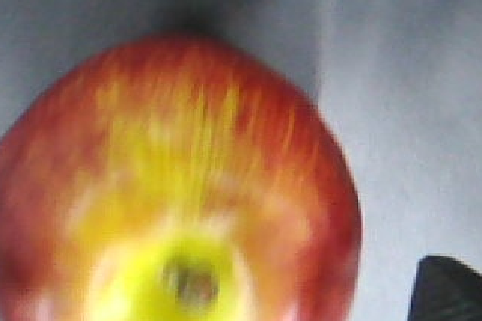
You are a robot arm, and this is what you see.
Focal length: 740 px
wrist-cam TCP alignment to the red apple @ (169,220) (cm; positive means right and up):
[0, 1]
